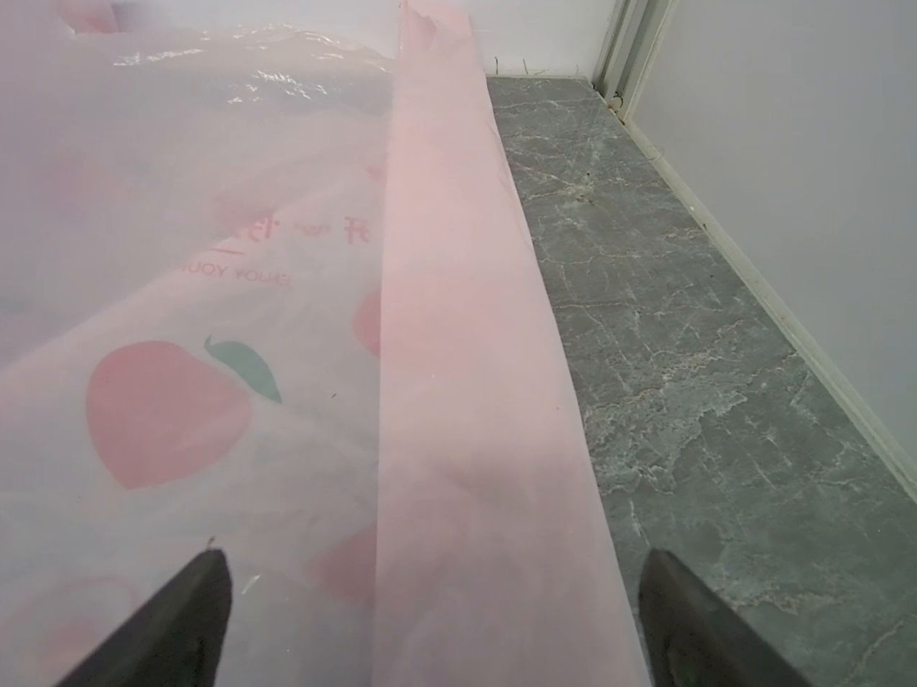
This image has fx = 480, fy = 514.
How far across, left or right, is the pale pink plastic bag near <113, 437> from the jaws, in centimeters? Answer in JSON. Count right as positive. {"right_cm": -11.8}
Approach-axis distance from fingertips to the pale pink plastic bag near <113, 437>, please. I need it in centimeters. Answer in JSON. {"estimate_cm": 7.7}
